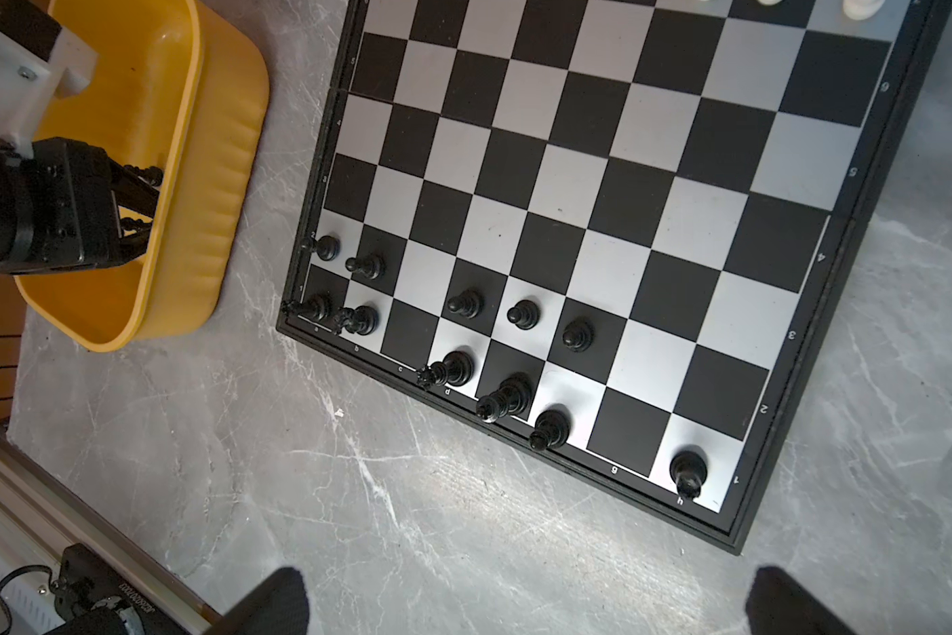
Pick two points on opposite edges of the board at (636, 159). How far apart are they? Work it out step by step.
Physical span ≈ 31.6 cm
Endpoints: (340, 46), (856, 244)
Span in pixels = √((856 - 340)² + (244 - 46)²) = 553 px
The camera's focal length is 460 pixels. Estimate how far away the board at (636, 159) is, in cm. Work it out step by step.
Depth = focal length · physical span / span in pixels = 460 · 31.6 / 553 = 26.3 cm
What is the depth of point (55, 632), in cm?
37.4
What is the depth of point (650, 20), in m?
0.233
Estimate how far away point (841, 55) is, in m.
0.206
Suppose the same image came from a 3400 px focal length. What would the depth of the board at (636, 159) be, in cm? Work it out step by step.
Depth = focal length · physical span / span in pixels = 3400 · 31.6 / 553 = 194.3 cm
